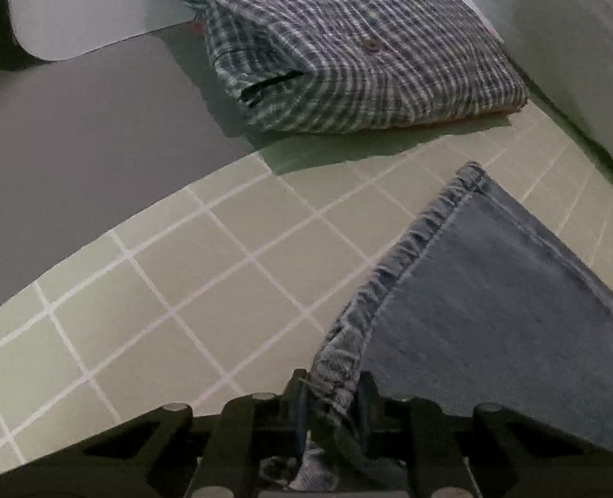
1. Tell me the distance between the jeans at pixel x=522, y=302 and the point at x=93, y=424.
around 0.230 meters
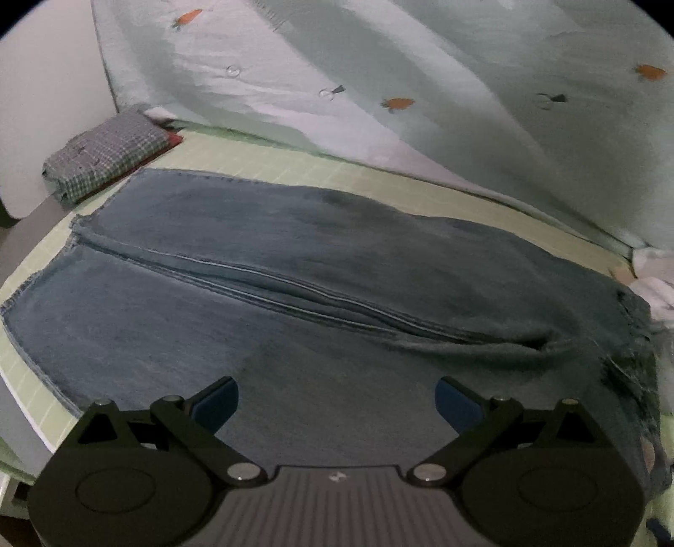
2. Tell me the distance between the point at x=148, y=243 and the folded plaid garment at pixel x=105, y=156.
around 0.301 meters
